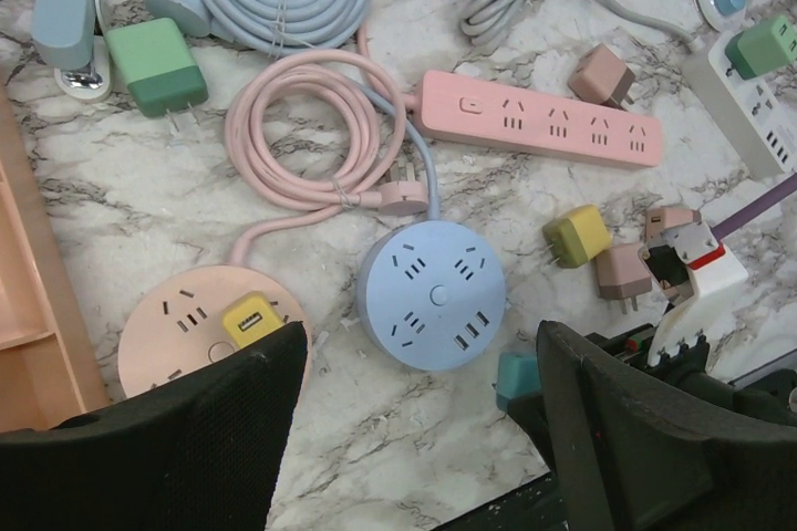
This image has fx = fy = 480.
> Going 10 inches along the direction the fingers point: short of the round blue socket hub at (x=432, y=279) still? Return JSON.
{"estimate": false}
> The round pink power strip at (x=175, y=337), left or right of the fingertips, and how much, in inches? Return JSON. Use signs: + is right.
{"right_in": -5.9}
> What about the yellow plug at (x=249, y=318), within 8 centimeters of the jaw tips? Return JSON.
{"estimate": false}
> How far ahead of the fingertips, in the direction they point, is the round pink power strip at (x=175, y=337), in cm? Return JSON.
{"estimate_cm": 6.9}
